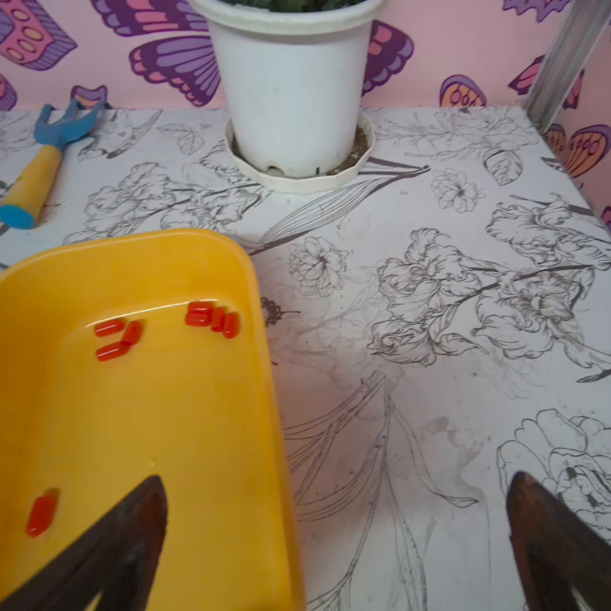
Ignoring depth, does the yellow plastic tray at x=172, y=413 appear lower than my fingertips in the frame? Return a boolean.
false
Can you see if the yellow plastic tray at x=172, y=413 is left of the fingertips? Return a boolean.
true
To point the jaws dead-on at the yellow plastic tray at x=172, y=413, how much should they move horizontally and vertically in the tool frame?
left by 0.110 meters; down by 0.079 meters
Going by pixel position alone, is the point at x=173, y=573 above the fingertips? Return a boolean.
false
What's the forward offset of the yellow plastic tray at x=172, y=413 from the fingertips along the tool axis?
around 0.112 meters
